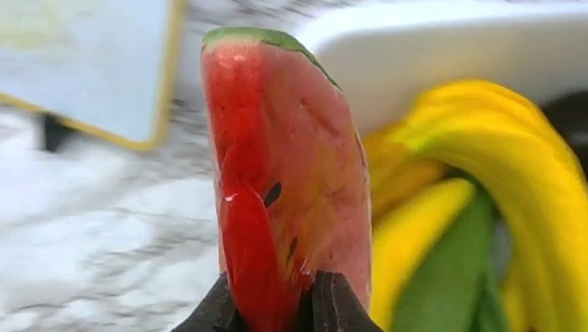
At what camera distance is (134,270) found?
0.408 meters

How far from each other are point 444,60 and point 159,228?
22.8cm

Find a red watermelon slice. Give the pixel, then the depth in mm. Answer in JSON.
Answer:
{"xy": [288, 167], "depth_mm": 118}

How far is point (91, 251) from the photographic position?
0.413m

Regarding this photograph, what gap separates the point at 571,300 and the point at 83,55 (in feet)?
1.089

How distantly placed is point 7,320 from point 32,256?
47 mm

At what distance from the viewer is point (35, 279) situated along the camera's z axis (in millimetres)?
408

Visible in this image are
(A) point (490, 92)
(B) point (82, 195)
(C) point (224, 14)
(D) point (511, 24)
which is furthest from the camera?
(C) point (224, 14)

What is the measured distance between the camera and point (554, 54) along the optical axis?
1.077ft

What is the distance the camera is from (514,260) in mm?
344

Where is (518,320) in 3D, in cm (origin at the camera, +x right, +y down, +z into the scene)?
(13.5, 9.3, 33.6)

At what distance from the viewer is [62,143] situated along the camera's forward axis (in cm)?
43.7

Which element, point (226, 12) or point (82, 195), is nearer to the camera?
point (82, 195)

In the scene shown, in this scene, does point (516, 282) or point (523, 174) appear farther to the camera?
point (516, 282)

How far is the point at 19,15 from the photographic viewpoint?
0.390m

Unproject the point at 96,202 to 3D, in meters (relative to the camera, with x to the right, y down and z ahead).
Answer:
(-0.143, 0.027, 0.423)

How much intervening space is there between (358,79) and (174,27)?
0.122 meters

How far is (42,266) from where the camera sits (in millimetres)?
410
